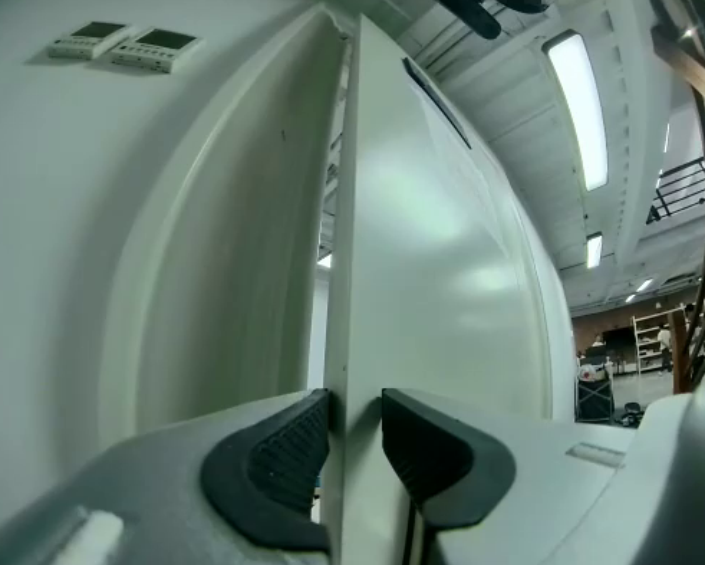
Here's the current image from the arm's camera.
[INFO] front-most of point (464, 296), point (201, 263): point (201, 263)
[INFO] farthest of point (442, 237) and point (185, 187): point (442, 237)
[INFO] point (310, 89) vs point (501, 131) closest: point (310, 89)
[INFO] point (402, 217) distance from lens (millimetres): 161
